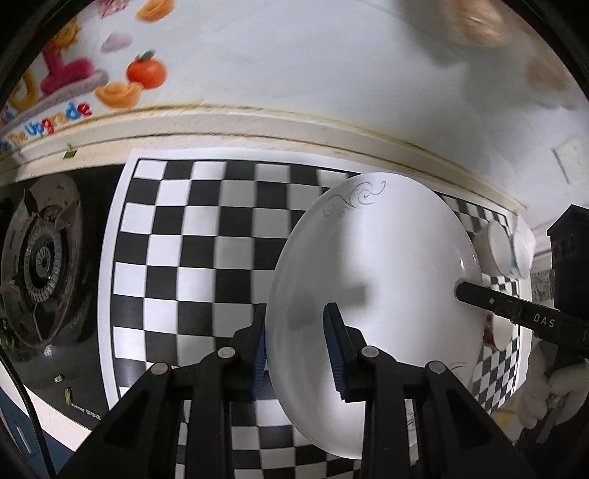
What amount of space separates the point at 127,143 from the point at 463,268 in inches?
19.10

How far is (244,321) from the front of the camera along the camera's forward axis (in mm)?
245

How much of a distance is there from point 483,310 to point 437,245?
0.273ft

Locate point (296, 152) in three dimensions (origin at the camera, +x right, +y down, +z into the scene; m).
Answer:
(-0.001, -0.146, 0.324)

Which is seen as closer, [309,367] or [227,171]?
[309,367]

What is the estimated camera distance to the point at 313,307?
129mm

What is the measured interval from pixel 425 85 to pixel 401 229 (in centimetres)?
23.3

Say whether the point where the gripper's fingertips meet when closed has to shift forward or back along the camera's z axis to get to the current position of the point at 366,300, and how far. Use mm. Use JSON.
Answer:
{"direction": "forward", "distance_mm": 22}

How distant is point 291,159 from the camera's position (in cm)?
31.8

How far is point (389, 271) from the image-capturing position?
6.42 inches

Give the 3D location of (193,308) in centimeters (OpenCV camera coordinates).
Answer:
(-11.9, 7.0, 23.6)

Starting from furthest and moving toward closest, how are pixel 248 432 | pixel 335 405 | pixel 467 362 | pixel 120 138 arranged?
pixel 120 138 > pixel 248 432 > pixel 467 362 > pixel 335 405

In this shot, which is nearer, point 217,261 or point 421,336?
point 421,336

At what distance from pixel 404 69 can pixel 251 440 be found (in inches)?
20.00

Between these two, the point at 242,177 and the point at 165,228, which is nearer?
the point at 165,228

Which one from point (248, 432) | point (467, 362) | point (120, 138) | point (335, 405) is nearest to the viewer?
point (335, 405)

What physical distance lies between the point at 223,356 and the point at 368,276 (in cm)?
11.5

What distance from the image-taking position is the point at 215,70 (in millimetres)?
206

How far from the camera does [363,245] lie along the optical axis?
15.4cm

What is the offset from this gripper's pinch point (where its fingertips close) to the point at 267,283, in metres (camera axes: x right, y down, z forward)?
(-0.034, 0.007, 0.132)

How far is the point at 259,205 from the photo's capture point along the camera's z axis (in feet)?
0.942

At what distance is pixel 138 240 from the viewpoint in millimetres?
235

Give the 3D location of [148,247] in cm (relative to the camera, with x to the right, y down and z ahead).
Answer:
(-18.4, 0.0, 23.8)

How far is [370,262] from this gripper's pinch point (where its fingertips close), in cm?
6.4

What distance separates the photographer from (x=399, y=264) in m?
0.167

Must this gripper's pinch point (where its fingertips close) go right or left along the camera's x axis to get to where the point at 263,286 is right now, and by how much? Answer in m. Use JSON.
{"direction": "left", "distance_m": 0.039}

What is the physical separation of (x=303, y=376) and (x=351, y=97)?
32.8cm
